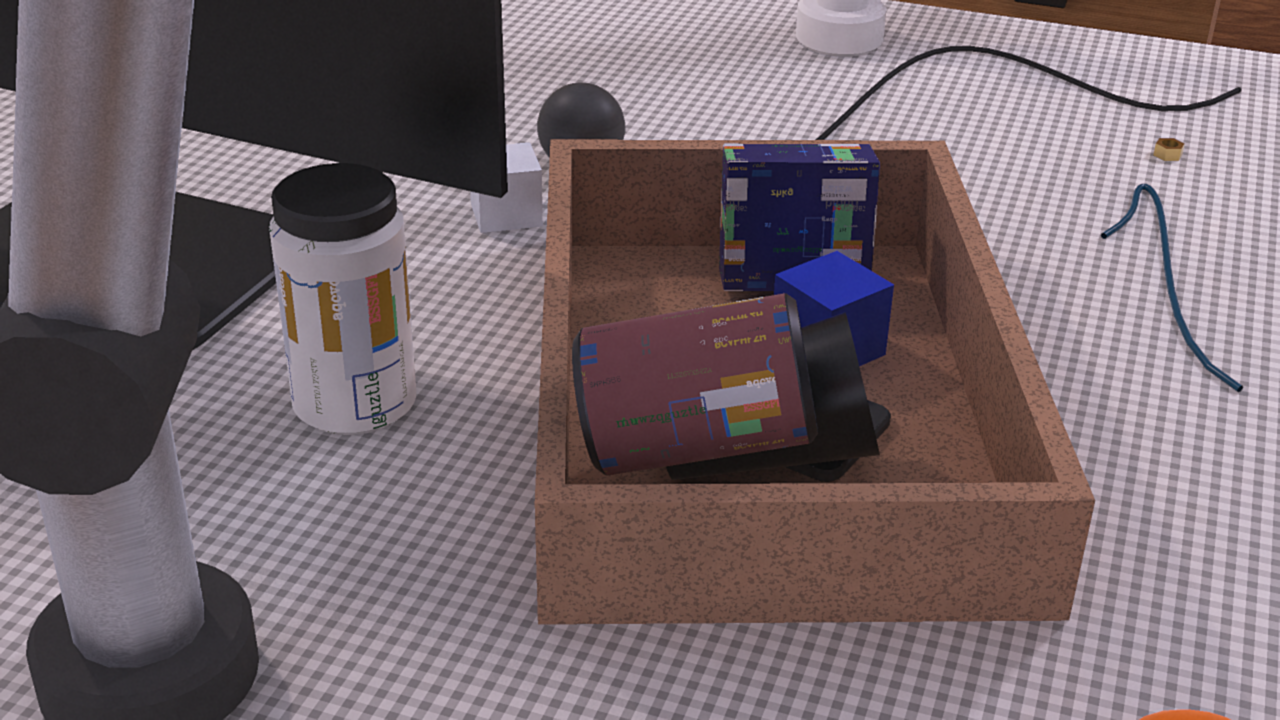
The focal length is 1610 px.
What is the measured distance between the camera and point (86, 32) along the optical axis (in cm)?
54.3

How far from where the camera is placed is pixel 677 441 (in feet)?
2.518

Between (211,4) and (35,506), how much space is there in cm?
29.7

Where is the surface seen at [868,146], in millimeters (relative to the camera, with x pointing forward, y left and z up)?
(1026, -145, 136)

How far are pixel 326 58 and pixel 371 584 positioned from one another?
30.2cm

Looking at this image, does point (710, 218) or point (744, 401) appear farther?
point (710, 218)

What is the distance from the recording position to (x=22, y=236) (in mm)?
595

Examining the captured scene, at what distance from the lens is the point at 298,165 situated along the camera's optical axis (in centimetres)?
118.6

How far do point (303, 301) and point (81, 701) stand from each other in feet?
0.821

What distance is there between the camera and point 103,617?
689 mm

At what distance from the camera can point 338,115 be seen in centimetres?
92.4

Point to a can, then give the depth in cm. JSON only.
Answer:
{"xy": [693, 385], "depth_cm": 75.7}

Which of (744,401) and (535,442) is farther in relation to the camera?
(535,442)

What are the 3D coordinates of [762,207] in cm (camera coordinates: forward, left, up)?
(100.6, -7.6, 9.5)

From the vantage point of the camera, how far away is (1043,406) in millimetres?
812

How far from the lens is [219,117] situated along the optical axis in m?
0.960

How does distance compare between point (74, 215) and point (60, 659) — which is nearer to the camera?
point (74, 215)

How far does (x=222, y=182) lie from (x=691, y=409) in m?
0.539
